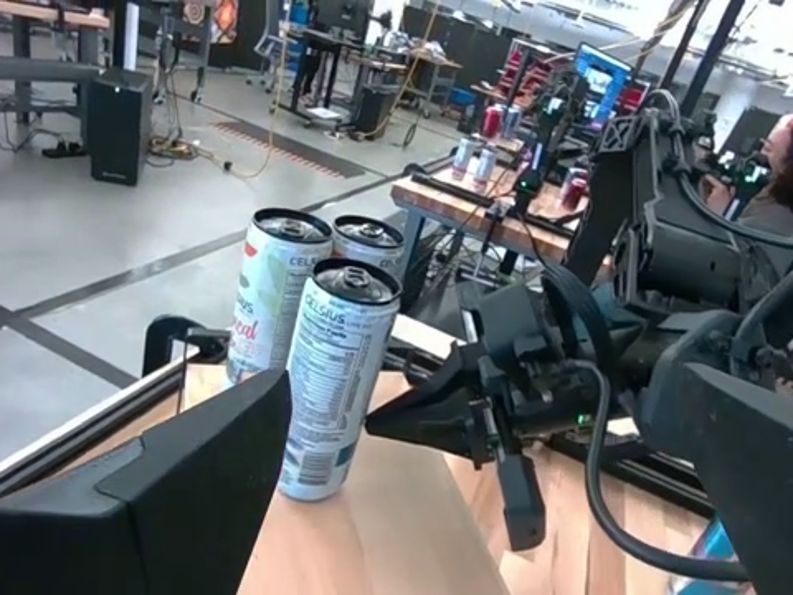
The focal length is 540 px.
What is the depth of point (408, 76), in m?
5.265
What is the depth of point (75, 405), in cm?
166.1
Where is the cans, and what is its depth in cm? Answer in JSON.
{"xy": [334, 397], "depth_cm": 32.2}
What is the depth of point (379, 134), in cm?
566.4
